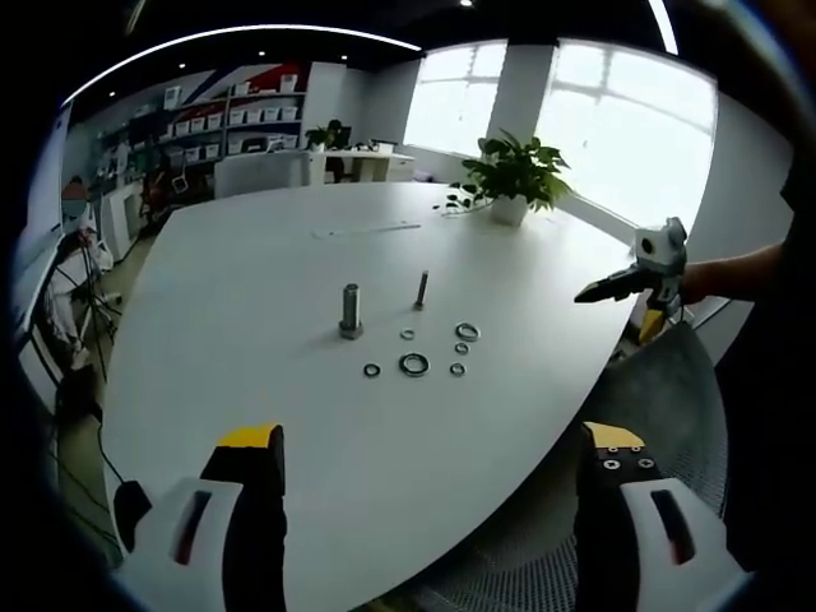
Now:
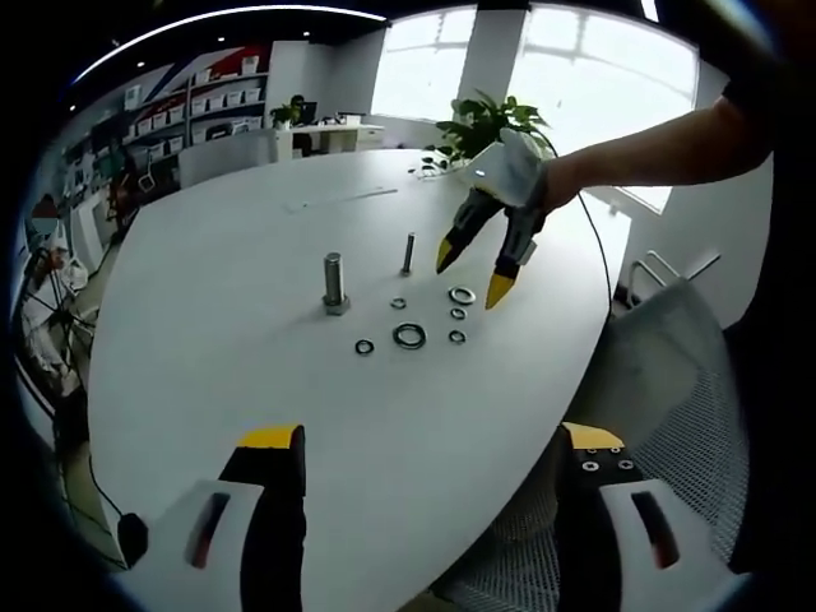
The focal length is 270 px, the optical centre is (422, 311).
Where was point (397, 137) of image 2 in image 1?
[426, 169]
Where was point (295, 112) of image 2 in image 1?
[330, 136]
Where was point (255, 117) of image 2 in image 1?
[291, 136]
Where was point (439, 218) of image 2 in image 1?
[456, 257]
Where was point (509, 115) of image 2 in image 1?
[532, 156]
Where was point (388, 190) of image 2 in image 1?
[411, 225]
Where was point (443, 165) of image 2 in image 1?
[466, 203]
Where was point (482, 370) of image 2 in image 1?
[477, 401]
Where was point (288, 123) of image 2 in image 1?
[323, 145]
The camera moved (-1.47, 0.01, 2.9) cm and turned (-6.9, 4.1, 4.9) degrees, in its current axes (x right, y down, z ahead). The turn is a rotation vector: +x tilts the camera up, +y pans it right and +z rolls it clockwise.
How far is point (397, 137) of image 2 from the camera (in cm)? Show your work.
In image 1: (426, 169)
Lens distortion: too large to triangulate
Estimated depth ~ 312.7 cm
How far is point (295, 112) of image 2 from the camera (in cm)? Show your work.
In image 1: (330, 136)
Lens distortion: too large to triangulate
Estimated depth ~ 236.9 cm
